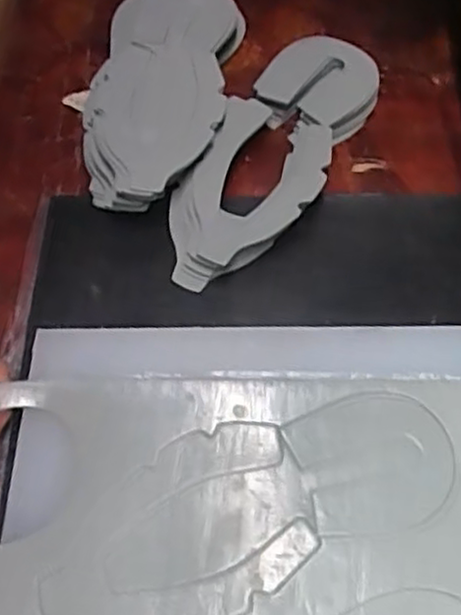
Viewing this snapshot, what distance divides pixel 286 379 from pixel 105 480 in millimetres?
108

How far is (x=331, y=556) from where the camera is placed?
0.363 metres

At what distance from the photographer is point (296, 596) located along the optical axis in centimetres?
35.4

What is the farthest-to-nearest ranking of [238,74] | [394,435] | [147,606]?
[238,74], [394,435], [147,606]

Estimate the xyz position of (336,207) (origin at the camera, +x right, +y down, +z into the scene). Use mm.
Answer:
(72, -69, 486)

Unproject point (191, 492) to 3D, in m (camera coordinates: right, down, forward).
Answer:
(-0.020, 0.093, 0.378)

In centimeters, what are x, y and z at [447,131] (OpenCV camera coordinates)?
(16.1, -13.0, 51.8)

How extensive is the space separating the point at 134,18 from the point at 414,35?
233mm

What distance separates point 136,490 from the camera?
37.9 centimetres

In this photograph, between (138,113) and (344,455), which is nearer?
(344,455)

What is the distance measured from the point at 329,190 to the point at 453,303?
11.7 cm

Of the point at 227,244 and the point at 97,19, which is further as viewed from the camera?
the point at 97,19

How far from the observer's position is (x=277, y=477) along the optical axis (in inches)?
14.92

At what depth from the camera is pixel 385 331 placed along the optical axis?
41.9cm

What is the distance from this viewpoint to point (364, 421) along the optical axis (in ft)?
1.282

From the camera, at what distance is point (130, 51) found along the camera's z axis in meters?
0.500

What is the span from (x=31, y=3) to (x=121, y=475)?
40.8cm

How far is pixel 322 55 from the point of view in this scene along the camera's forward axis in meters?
0.531

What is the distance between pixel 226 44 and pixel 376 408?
0.976 feet

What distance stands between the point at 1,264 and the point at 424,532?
299 mm

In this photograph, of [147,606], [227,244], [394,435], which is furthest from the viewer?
[227,244]

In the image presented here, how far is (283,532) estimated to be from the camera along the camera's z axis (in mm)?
368

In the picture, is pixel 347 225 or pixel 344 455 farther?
pixel 347 225
